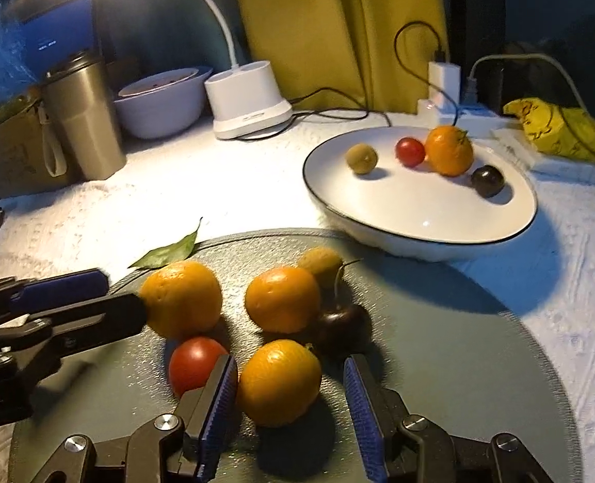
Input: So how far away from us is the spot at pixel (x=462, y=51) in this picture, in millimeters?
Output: 355
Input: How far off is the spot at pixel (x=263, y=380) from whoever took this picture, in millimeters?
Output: 106
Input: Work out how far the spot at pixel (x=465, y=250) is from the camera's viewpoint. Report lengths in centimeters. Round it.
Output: 15
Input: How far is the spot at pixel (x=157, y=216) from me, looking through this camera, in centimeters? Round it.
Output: 26
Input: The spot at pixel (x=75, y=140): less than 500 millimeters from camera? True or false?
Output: true
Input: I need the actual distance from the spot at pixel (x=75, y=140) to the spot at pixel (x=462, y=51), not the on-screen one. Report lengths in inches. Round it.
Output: 21
